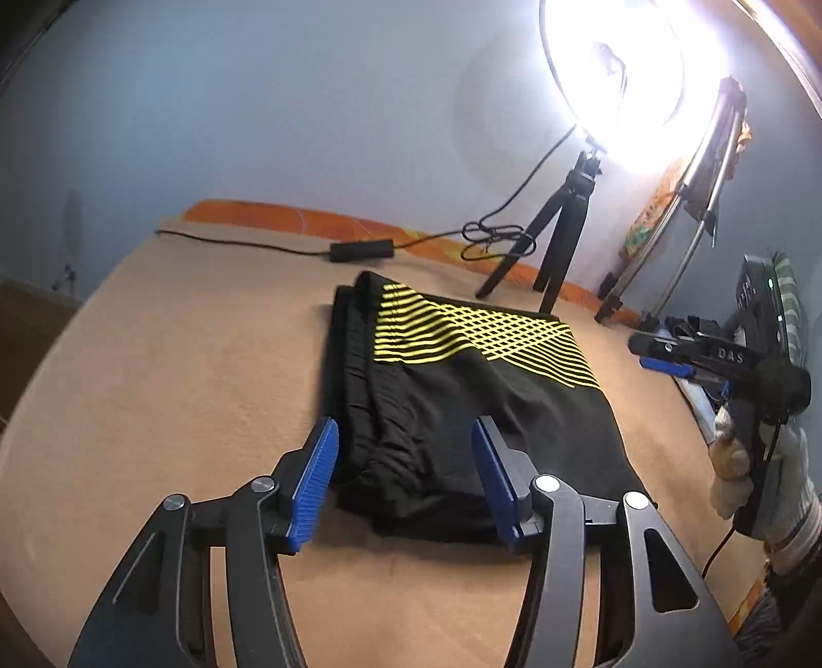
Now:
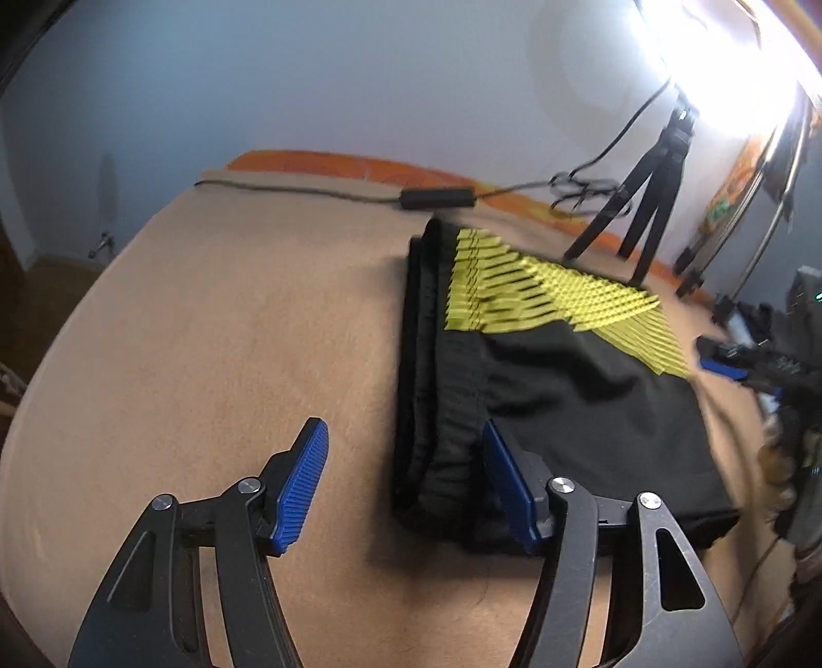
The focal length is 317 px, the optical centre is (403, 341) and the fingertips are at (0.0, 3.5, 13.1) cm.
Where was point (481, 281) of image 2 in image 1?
[401, 323]
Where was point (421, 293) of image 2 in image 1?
[348, 336]
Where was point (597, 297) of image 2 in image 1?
[506, 329]
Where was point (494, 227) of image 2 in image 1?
[413, 274]
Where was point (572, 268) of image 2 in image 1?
[481, 307]
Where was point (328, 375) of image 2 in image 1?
[270, 405]
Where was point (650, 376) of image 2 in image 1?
[562, 394]
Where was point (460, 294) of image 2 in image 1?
[385, 334]
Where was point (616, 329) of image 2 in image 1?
[526, 355]
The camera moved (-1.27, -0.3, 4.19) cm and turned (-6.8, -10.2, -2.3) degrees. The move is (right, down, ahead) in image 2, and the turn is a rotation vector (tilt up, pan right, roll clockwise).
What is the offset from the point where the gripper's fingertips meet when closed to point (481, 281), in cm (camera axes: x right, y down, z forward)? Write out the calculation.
Same point in image 1: (401, 323)
Lens distortion: too large to triangulate
Estimated depth: about 18.6 cm
Right of the camera = (x - centre x) * depth / focal length = (481 - 403) * 18.6 / 317 = 4.6 cm
Down from the camera = (y - centre y) * depth / focal length = (281 - 341) * 18.6 / 317 = -3.5 cm
Offset = (right, down, depth) - fingertips = (4.6, -3.5, 18.6) - (0.0, 3.5, 13.1) = (4.6, -7.0, 5.5) cm
Would the fingertips close on that exact spot? no
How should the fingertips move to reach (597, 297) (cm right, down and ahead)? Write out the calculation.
Same point in image 1: (506, 329)
Lens distortion: too large to triangulate
Estimated depth: about 22.7 cm
Right of the camera: about 16.2 cm
Down from the camera: about -3.7 cm
Offset = (right, down, depth) - fingertips = (16.2, -3.7, 22.7) - (0.0, 3.5, 13.1) = (16.2, -7.2, 9.6) cm
Would the fingertips close on that exact spot? no
